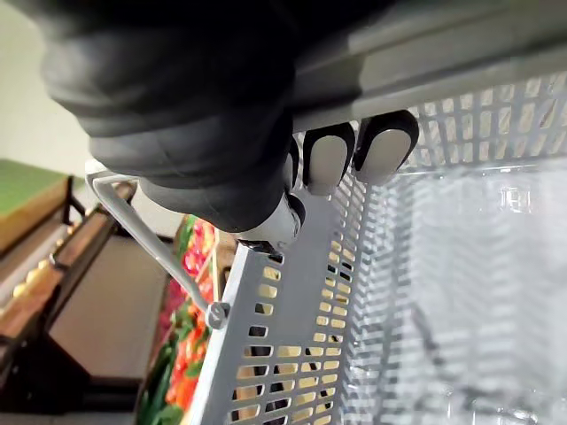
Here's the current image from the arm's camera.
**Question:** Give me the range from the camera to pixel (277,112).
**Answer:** Around 0.062 m.

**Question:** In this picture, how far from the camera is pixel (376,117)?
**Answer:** I'd say 0.085 m.

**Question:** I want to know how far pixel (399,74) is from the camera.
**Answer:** It's 0.062 m away.

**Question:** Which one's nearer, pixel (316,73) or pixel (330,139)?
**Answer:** Pixel (316,73) is nearer.

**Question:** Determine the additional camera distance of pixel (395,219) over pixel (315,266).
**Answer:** About 0.056 m.

